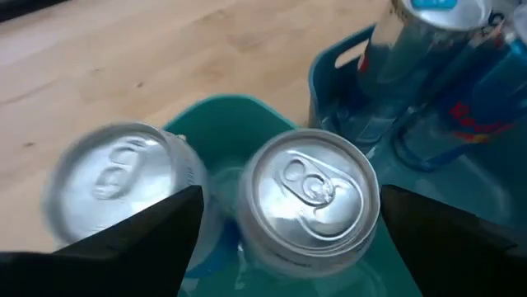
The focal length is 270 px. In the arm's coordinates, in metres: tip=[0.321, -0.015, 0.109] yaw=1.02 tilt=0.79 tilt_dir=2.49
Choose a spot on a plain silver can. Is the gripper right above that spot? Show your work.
Plain silver can: at (309, 202)
Going straight down, the gripper lands at: (290, 197)
Error right in the picture ≈ 0.007 m
Error up in the picture ≈ -0.003 m
Picture right, in the arm's axes = (cos(yaw), sin(yaw)) = (cos(1.02), sin(1.02)) = (0.523, 0.852)
Picture up, in the arm's axes = (-sin(yaw), cos(yaw)) = (-0.852, 0.523)
Move = error right · picture right + error up · picture up = 0.007 · (0.523, 0.852) + (-0.003) · (-0.852, 0.523) = (0.006, 0.004) m
Target = tip + move = (0.321, -0.015) + (0.006, 0.004) = (0.327, -0.011) m
Distance to move = √(0.006² + 0.004²) = 0.007 m
Lined up (within 0.02 m)? 0.007 < 0.02, so yes
